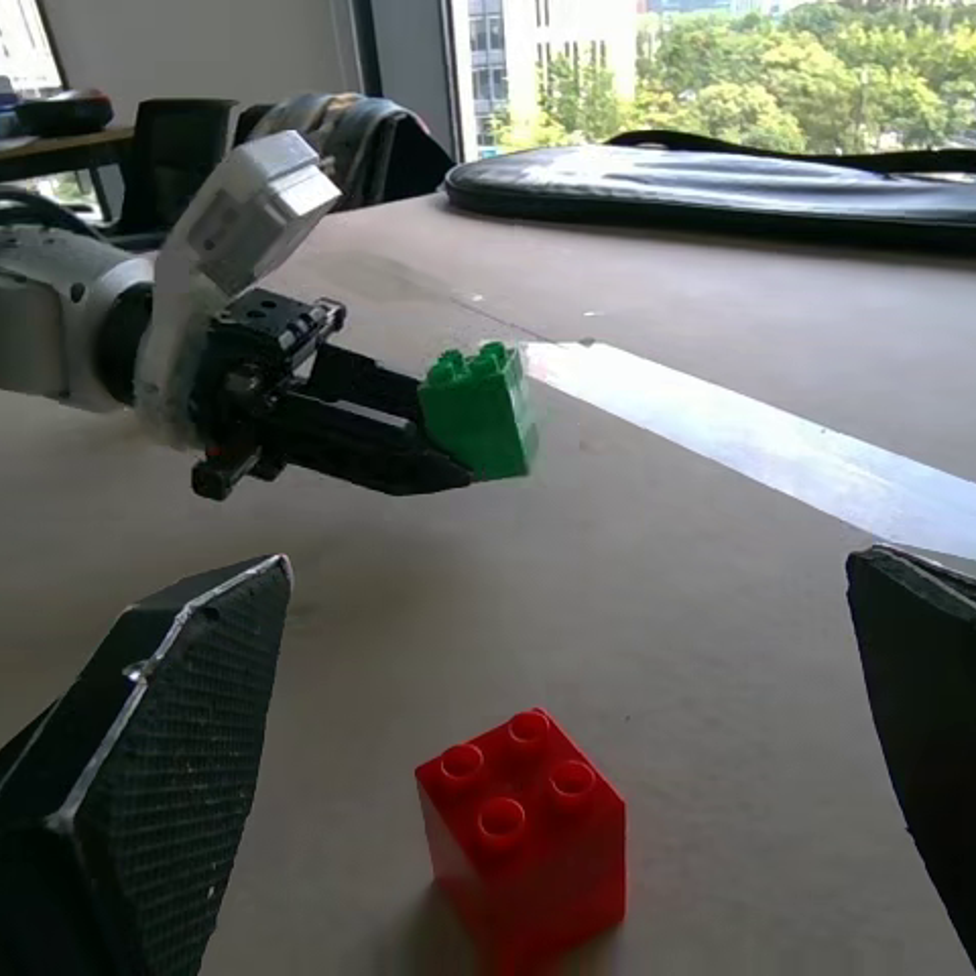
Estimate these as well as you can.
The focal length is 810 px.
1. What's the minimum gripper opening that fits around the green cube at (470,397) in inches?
about 1.3 inches
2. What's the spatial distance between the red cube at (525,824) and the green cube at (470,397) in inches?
about 5.7 inches
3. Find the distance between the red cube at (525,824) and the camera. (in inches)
about 5.8 inches
